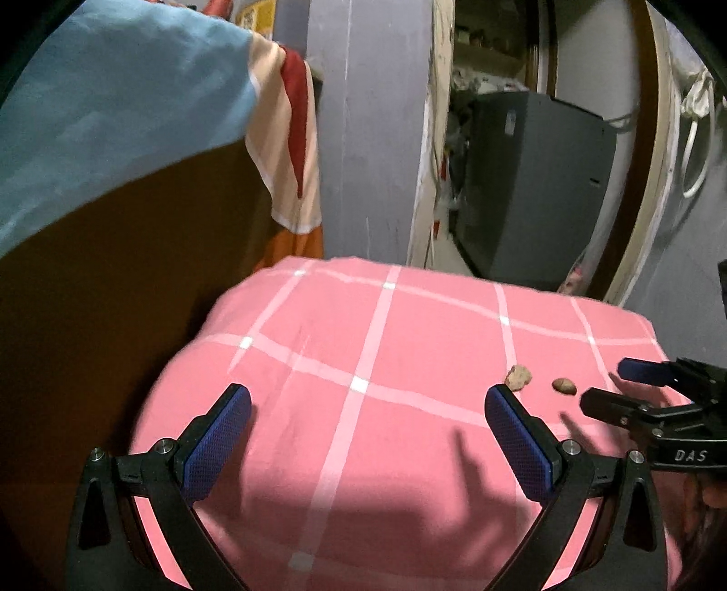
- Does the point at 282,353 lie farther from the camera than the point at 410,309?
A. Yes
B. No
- B. No
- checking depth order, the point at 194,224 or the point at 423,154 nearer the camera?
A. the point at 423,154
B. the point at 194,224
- B. the point at 194,224
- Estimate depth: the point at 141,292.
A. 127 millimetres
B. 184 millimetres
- A. 127 millimetres
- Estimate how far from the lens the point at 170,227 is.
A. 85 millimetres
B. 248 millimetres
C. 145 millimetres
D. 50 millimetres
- C. 145 millimetres
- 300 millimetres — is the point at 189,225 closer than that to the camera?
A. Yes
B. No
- A. Yes
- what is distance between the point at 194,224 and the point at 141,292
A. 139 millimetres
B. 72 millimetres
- B. 72 millimetres
